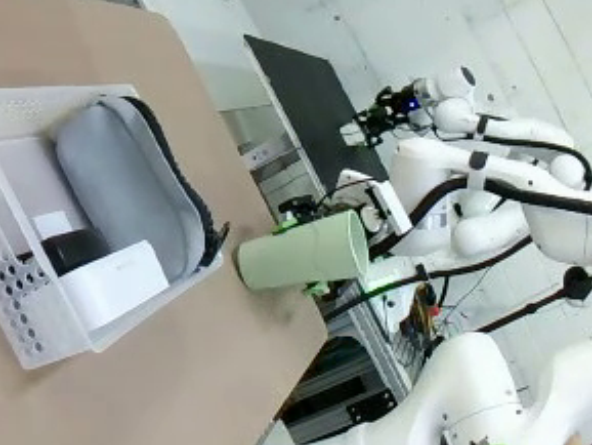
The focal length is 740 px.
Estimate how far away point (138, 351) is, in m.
0.699
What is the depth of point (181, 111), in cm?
105.4
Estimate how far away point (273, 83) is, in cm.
205.4
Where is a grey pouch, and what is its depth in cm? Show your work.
Position in the image: (130, 185)
Endpoints: (85, 110), (187, 273)
Apparent size = √((187 − 85)² + (273 − 110)²) = 192 px
Real size ≈ 18.2 cm
Depth = focal length × real size / apparent size = 740 × 18.2 / 192 = 70.1 cm
